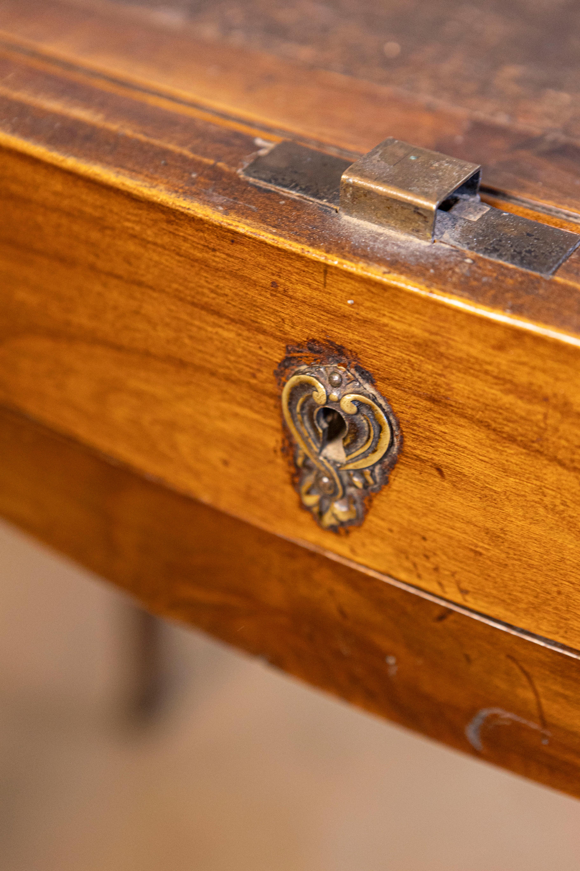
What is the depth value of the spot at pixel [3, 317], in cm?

38.3 centimeters

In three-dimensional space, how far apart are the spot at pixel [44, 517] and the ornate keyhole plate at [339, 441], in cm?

13.2 centimeters

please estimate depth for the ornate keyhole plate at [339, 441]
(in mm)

335 millimeters

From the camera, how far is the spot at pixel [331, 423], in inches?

13.3 inches

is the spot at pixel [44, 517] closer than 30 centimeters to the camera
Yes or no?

no

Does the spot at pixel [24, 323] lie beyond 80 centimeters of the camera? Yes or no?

no

